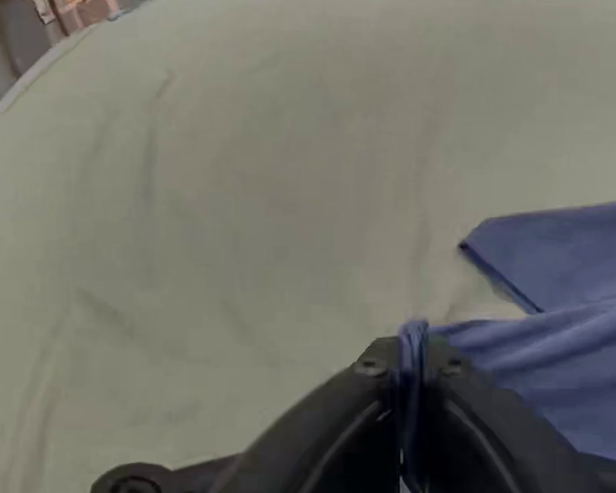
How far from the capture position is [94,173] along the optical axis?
35.2cm

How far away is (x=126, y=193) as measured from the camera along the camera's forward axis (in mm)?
315

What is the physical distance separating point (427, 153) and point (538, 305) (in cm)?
12.9

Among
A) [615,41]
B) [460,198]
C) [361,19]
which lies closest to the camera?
[460,198]

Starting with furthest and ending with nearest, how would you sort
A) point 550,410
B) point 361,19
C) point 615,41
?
point 361,19, point 615,41, point 550,410

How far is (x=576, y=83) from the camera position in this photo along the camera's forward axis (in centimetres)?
24.4

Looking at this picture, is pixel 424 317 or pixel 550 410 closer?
pixel 550 410

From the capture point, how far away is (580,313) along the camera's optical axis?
0.427 ft

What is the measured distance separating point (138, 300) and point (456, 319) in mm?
197

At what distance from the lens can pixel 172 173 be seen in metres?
0.311

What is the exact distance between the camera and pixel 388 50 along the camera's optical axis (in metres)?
0.339

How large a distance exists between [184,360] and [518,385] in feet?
0.560

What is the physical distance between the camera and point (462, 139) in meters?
0.244

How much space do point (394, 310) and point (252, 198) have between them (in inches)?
5.07

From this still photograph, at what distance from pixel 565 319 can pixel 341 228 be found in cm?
13.7

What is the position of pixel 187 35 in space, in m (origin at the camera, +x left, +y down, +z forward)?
(0.203, -0.310, 0.517)

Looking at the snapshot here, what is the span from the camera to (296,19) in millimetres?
445

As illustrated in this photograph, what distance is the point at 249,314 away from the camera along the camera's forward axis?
0.706ft

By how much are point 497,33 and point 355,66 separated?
160 millimetres

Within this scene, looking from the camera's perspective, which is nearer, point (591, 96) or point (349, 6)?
point (591, 96)

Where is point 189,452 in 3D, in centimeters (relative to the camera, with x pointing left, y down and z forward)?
(6.6, 10.7, 18.0)

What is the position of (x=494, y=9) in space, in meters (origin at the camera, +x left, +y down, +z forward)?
(-0.213, -0.283, 0.353)
